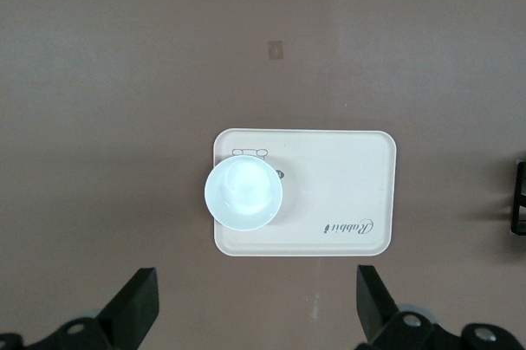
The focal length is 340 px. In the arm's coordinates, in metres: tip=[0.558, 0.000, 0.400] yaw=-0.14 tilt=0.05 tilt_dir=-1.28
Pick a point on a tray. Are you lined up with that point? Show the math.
Tray: pixel (338, 172)
Spot straight below the gripper: (268, 150)
Offset right in the picture ≈ 0.118 m
Offset up in the picture ≈ -0.042 m
Picture right, in the arm's axes = (cos(yaw), sin(yaw)) = (cos(-0.14), sin(-0.14)) = (0.990, -0.140)
Picture up, in the arm's axes = (-sin(yaw), cos(yaw)) = (0.140, 0.990)
Move = offset right · picture right + offset up · picture up = 0.118 · (0.990, -0.140) + (-0.042) · (0.140, 0.990) = (0.111, -0.058) m
Goal = tip + move = (0.558, 0.000) + (0.111, -0.058) = (0.669, -0.058) m
Length of the move = √(0.111² + (-0.058)²) = 0.125 m
Lined up (within 0.02 m)? 0.125 ≥ 0.02, so no
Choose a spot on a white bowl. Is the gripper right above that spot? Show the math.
White bowl: pixel (243, 190)
Spot straight below the gripper: (268, 150)
Offset right in the picture ≈ -0.042 m
Offset up in the picture ≈ -0.063 m
Picture right, in the arm's axes = (cos(yaw), sin(yaw)) = (cos(-0.14), sin(-0.14)) = (0.990, -0.140)
Picture up, in the arm's axes = (-sin(yaw), cos(yaw)) = (0.140, 0.990)
Move = offset right · picture right + offset up · picture up = -0.042 · (0.990, -0.140) + (-0.063) · (0.140, 0.990) = (-0.050, -0.056) m
Goal = tip + move = (0.558, 0.000) + (-0.050, -0.056) = (0.508, -0.056) m
Length of the move = √((-0.050)² + (-0.056)²) = 0.075 m
Lined up (within 0.02 m)? 0.075 ≥ 0.02, so no
